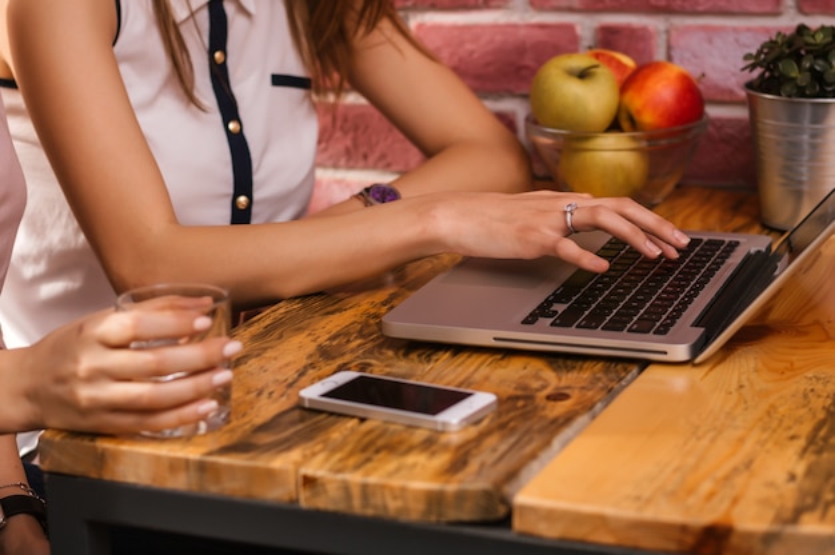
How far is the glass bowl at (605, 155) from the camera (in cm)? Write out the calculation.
Edge pixels: (525, 128), (705, 128)
Real span: about 16.7 cm
Span in pixels = 705 - 525 = 180 px
Focal length: about 2170 px
Distance = focal length * real span / span in pixels = 2170 * 16.7 / 180 = 201.3 cm
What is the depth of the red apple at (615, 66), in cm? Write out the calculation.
Edge pixels: (588, 50), (622, 84)
Real span: about 4.7 cm
Span in pixels = sqrt((622 - 588)^2 + (84 - 50)^2) = 48 px
Distance = focal length * real span / span in pixels = 2170 * 4.7 / 48 = 212.5 cm
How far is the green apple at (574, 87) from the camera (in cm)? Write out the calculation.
Edge pixels: (530, 92), (619, 92)
Real span: about 8.2 cm
Span in pixels = 619 - 530 = 89 px
Distance = focal length * real span / span in pixels = 2170 * 8.2 / 89 = 199.9 cm
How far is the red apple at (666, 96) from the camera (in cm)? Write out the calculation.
Edge pixels: (619, 96), (703, 96)
Real span: about 7.8 cm
Span in pixels = 703 - 619 = 84 px
Distance = focal length * real span / span in pixels = 2170 * 7.8 / 84 = 201.5 cm
